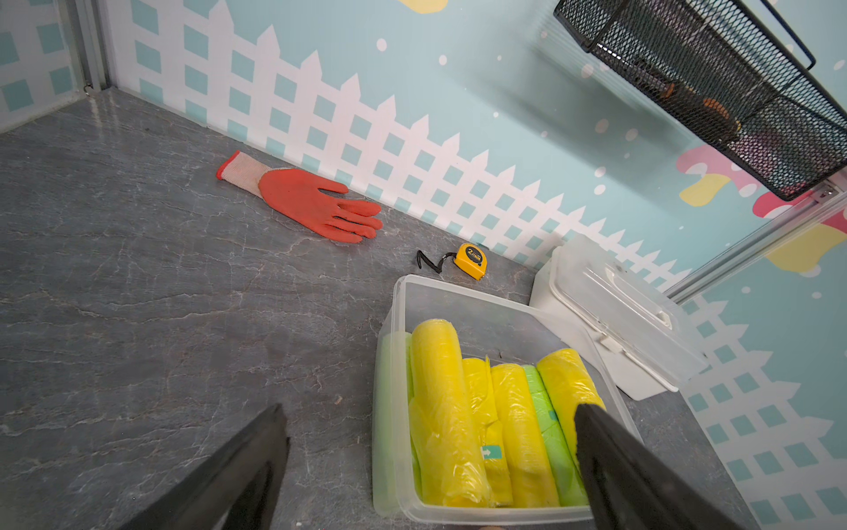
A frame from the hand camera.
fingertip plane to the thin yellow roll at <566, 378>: 18.8 cm.
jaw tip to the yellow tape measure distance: 43.5 cm.
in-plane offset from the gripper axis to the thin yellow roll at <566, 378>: Right by 16.3 cm, then down by 18.8 cm.
